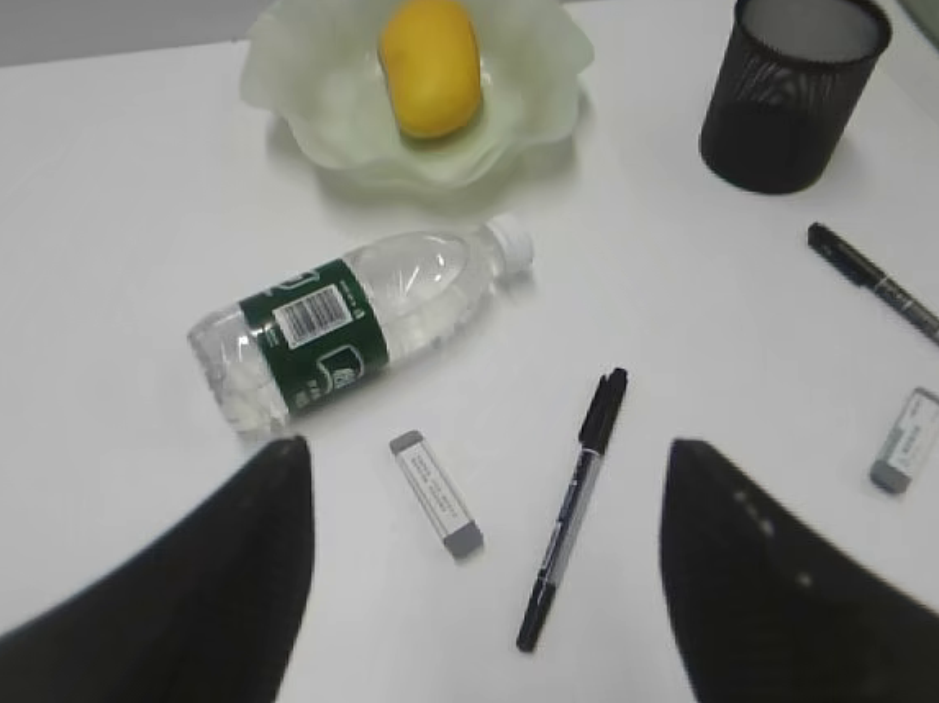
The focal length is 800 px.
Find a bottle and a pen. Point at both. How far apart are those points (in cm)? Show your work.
Bottle: pixel (294, 343), depth ≈ 36.4 cm
Pen: pixel (600, 420), depth ≈ 38.7 cm
Difference across the image ≈ 14.7 cm
Depth difference = 38.7 − 36.4 = 2.3 cm
Straight-line distance = √(difference across the image² + depth difference²) = √(14.7² + 2.3²) = 14.9 cm
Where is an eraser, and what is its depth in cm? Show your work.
Pixel: (440, 498)
Opposite edges: (402, 436), (471, 553)
Size in pixels = √((471 − 402)² + (553 − 436)²) = 136 px
True size ≈ 6.3 cm
Distance from the camera = focal length × true size ÷ size in pixels = 800 × 6.3 ÷ 136 = 37.1 cm
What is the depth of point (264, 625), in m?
0.10
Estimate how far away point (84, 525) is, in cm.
36.9
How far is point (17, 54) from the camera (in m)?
0.57
